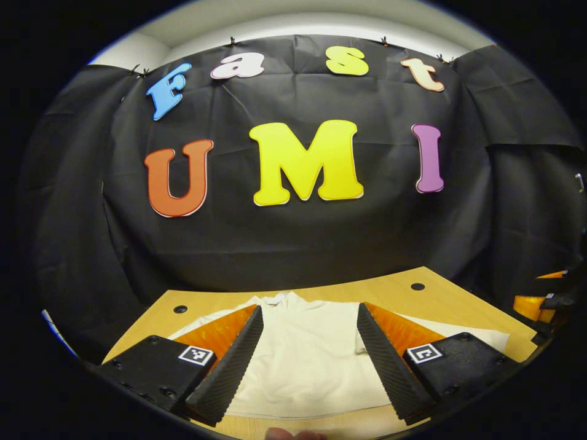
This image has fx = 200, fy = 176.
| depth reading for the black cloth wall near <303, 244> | 60.3cm |
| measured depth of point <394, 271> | 63.6cm |
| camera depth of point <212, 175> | 56.6cm |
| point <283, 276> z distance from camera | 62.8cm |
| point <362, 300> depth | 51.3cm |
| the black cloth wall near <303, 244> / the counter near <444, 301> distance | 48.2cm |
